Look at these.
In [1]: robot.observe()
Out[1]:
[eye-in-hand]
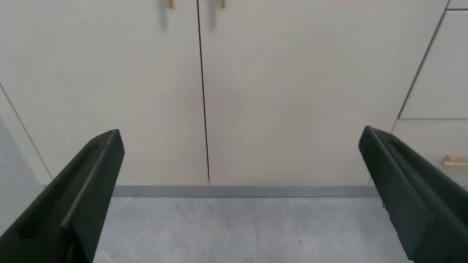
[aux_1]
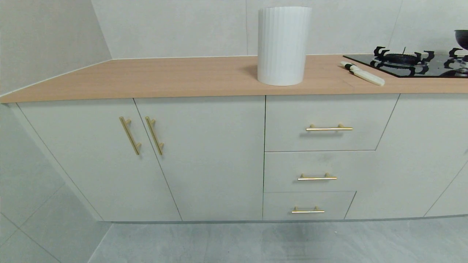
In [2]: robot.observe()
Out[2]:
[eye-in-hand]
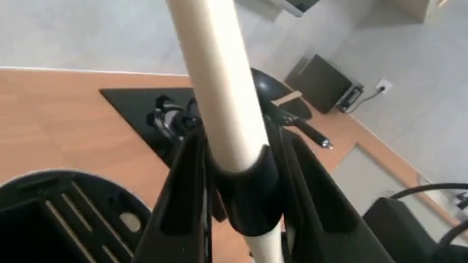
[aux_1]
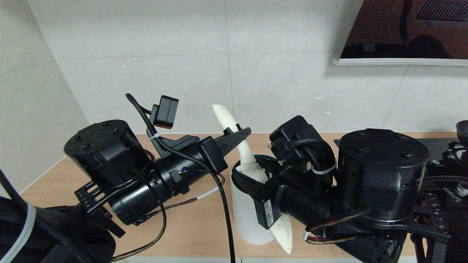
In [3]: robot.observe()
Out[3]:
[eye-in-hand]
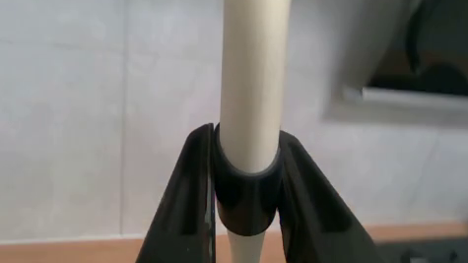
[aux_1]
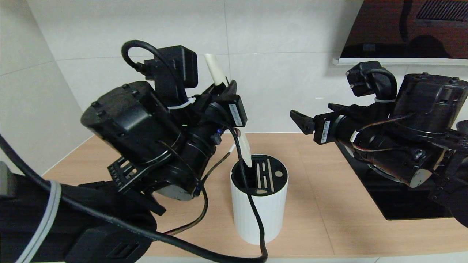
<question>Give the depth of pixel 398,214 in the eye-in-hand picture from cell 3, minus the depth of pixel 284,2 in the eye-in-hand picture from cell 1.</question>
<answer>217 millimeters</answer>
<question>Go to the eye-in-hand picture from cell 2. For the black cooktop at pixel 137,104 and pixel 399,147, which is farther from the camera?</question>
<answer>Pixel 399,147</answer>
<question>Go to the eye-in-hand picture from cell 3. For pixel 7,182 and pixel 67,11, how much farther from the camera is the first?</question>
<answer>Roughly 66 millimeters</answer>
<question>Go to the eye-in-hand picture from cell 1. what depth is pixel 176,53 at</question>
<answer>Roughly 561 millimeters</answer>
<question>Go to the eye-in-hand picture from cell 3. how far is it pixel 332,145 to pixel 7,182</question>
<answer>Roughly 546 millimeters</answer>
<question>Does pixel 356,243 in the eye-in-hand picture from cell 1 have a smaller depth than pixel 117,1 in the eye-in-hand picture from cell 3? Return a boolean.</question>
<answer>False</answer>
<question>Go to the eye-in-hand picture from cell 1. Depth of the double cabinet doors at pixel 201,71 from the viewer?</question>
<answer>Roughly 586 millimeters</answer>
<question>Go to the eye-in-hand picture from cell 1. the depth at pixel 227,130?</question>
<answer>Roughly 681 millimeters</answer>
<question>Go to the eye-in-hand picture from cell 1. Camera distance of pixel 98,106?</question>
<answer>Roughly 627 millimeters</answer>
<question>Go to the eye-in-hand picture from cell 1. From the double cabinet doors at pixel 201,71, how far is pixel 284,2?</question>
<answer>Roughly 181 millimeters</answer>
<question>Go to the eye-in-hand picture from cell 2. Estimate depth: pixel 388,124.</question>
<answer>Roughly 1710 millimeters</answer>
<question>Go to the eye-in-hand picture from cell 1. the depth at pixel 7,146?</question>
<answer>Roughly 654 millimeters</answer>
